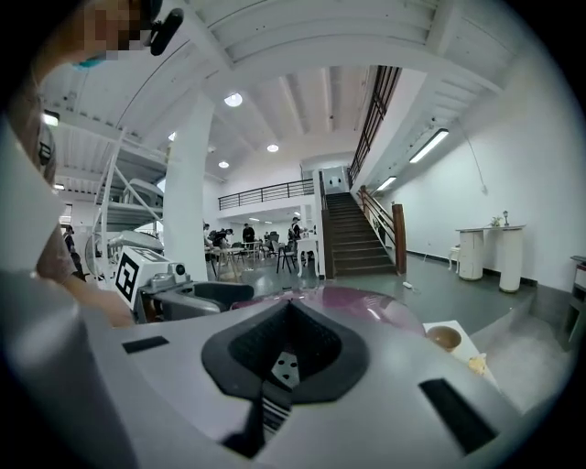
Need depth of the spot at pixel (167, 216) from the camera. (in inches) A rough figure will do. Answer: 32 in
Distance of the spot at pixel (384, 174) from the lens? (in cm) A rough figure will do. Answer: 373 cm
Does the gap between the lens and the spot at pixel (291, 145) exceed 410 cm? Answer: yes
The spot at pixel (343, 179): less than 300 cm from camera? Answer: no
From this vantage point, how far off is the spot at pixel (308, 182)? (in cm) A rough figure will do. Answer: 672 cm
